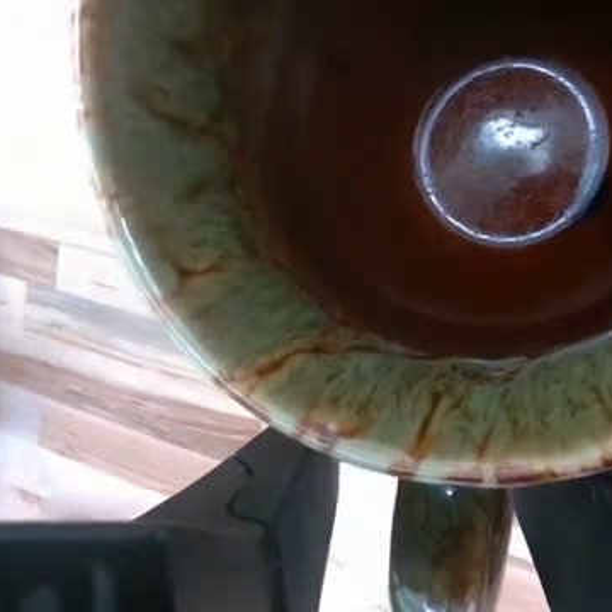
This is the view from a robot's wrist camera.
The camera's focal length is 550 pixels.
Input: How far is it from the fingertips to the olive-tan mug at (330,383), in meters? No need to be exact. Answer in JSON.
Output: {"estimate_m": 0.05}
